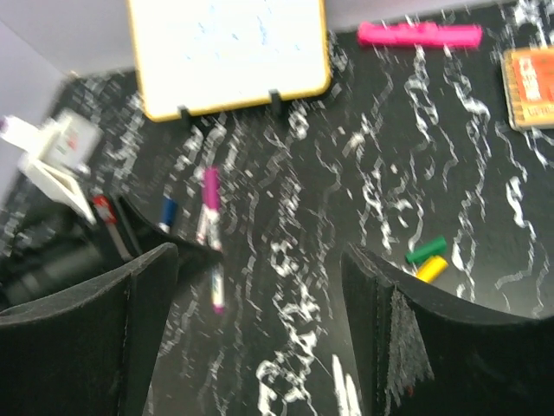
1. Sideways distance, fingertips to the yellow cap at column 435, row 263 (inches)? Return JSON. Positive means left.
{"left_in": -6.5}
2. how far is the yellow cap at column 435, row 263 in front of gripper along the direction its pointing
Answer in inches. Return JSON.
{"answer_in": 3.4}
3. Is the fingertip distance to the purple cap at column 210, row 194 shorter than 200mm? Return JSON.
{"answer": false}
